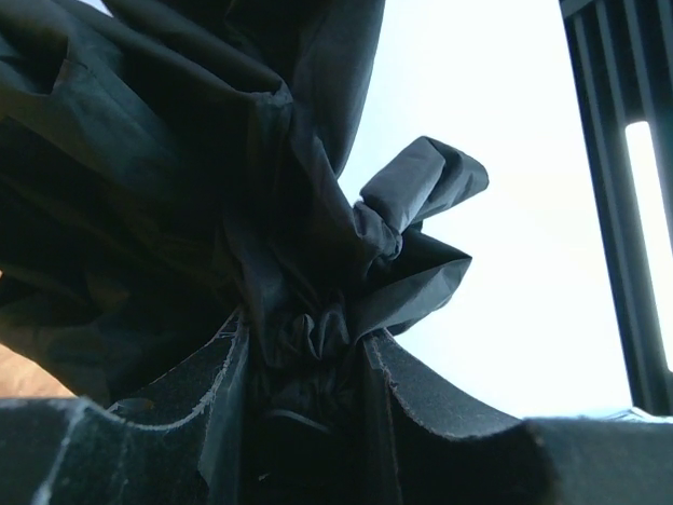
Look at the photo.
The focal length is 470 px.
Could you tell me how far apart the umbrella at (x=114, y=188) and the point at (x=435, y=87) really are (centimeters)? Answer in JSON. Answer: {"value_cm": 76.3}
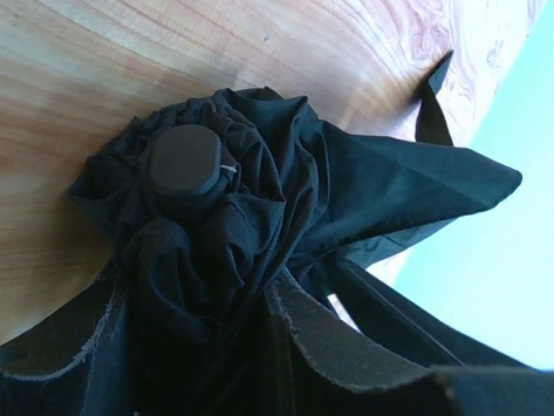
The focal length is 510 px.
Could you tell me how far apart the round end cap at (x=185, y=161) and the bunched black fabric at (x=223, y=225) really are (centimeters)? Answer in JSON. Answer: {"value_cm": 1.7}
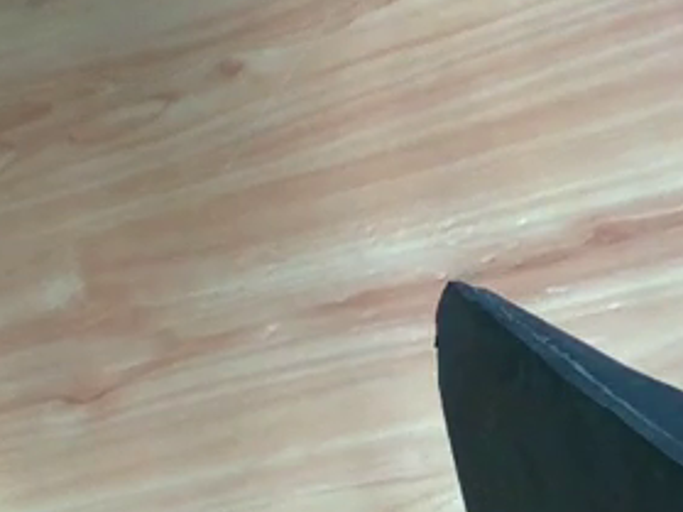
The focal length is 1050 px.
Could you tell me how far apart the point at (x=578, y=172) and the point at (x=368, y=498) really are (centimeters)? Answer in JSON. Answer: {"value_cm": 14.4}
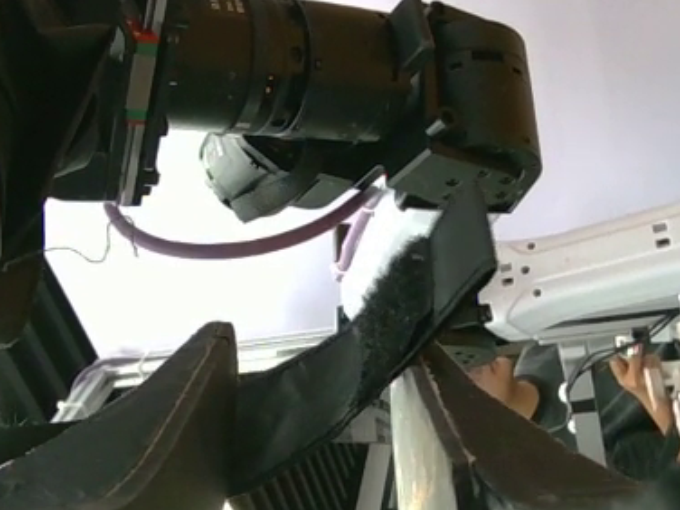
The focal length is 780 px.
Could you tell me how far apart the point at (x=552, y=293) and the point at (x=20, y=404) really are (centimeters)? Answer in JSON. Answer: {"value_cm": 242.1}
